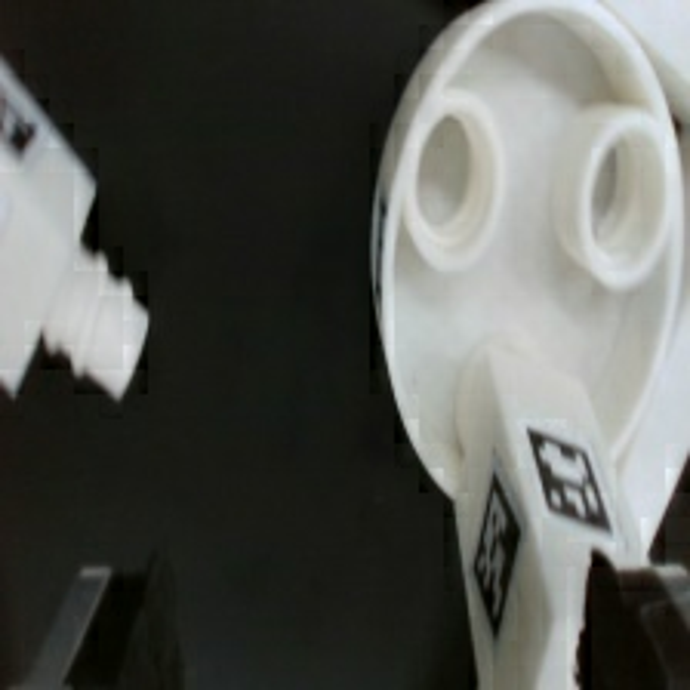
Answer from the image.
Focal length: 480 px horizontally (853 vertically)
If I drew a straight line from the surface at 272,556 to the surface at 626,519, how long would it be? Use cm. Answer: 13.3
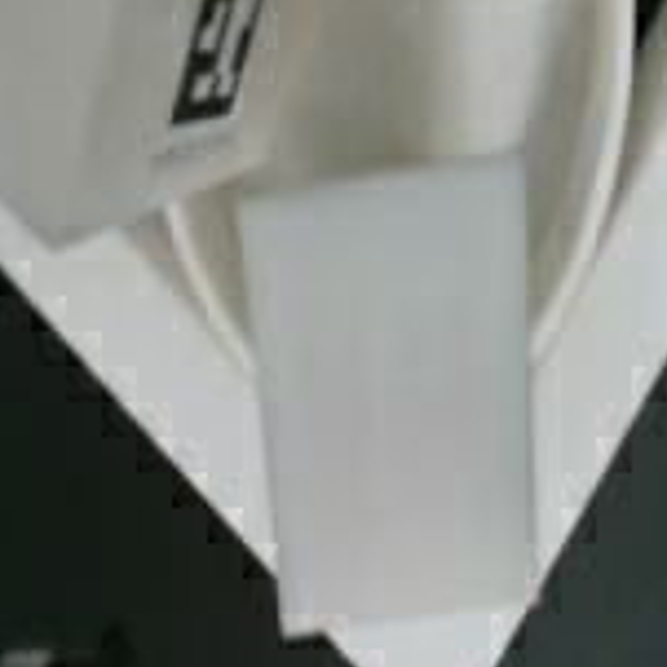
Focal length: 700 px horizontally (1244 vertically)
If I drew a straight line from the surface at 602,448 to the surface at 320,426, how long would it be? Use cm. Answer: 8.8
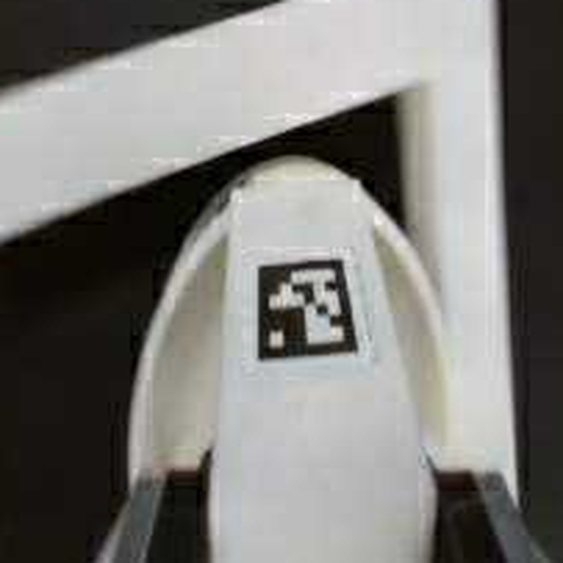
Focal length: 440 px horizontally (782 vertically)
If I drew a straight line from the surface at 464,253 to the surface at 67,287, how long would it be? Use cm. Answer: 13.4
